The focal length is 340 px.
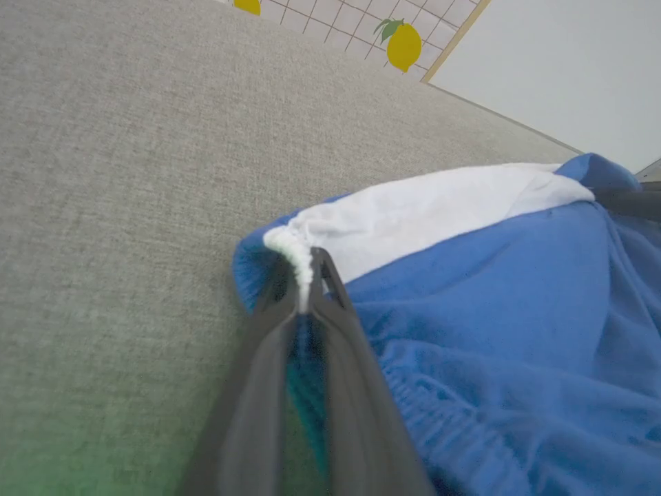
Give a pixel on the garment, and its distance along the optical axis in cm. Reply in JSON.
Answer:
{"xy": [527, 331], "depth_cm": 13.6}

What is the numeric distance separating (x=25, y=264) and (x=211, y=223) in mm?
50

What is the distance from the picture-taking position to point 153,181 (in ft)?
0.336

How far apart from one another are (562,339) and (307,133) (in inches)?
5.35

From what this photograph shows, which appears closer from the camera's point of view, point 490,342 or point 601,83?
point 490,342

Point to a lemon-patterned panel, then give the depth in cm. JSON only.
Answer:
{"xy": [403, 40], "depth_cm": 69.4}

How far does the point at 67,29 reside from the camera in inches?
4.67

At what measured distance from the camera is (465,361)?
0.367 ft

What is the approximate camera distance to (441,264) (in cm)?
13.7

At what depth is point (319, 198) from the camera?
133mm

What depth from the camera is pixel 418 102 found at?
0.233 m

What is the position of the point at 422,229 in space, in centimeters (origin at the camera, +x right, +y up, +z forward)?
(3.6, 0.8, 13.9)

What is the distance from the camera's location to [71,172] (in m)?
0.091

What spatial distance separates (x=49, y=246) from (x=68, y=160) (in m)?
0.031

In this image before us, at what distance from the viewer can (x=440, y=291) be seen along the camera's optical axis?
129mm

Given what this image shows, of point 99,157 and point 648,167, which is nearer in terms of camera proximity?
point 99,157

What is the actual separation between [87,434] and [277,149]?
11.2 centimetres

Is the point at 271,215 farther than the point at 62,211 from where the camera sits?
Yes

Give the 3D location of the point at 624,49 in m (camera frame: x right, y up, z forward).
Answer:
(0.776, 0.522, 0.908)
